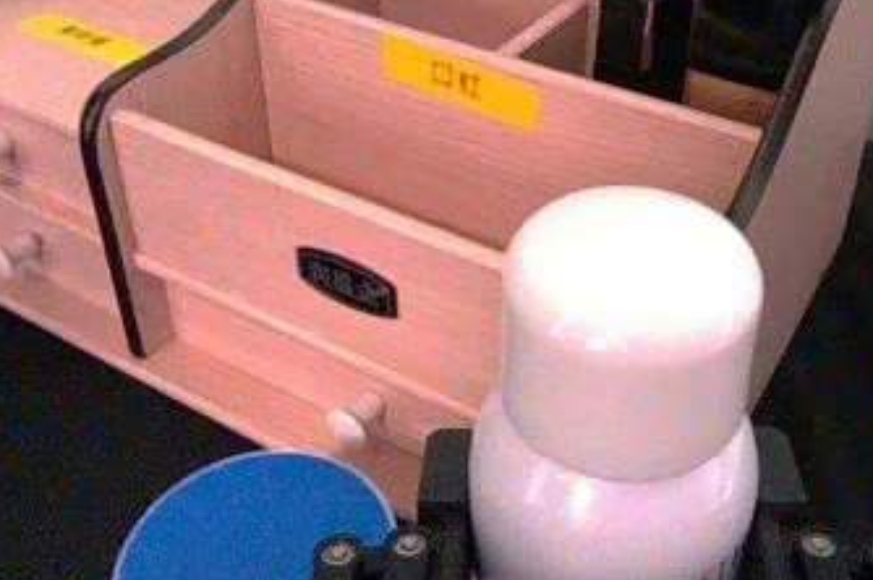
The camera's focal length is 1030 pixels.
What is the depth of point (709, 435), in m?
0.13
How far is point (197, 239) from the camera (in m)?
0.27
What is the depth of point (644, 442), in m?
0.12
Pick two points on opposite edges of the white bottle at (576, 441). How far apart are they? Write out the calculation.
Physical span ≈ 3.8 cm
Opposite edges: (474, 439), (754, 446)
Apparent span = √((754 - 474)² + (446 - 439)²) = 280 px
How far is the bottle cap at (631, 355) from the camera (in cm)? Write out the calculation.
Physical span ≈ 3.6 cm
Opposite edges: (629, 479), (635, 189)
Apparent span = √((635 - 629)² + (479 - 189)²) = 290 px
Distance from the camera = focal length · physical span / apparent span = 1030 · 3.6 / 290 = 12.8 cm
